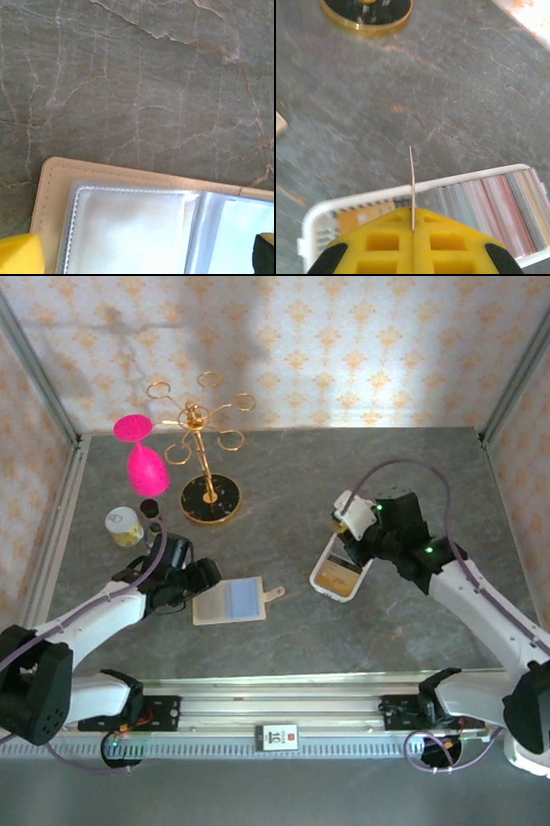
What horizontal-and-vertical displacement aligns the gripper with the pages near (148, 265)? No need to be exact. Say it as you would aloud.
zero centimetres right, four centimetres down
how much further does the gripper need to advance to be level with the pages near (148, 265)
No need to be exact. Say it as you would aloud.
three centimetres
